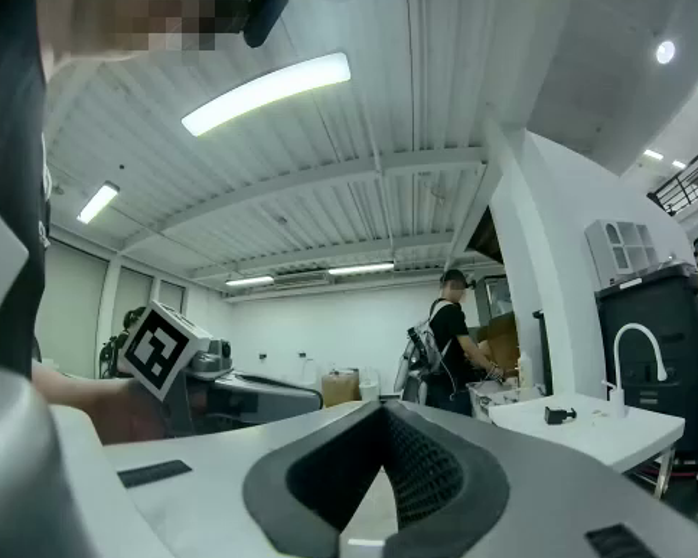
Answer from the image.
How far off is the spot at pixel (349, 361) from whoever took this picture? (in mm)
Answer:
Maybe 4322 millimetres.
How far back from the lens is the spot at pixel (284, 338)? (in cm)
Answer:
The depth is 474.3 centimetres.
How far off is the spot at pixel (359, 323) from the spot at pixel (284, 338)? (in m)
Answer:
Estimated: 1.727 metres.
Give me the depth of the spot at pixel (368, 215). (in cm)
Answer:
297.6 centimetres, roughly.
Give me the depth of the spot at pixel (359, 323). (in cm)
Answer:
About 446.3 centimetres.
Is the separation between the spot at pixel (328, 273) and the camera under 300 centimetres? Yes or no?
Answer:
No.
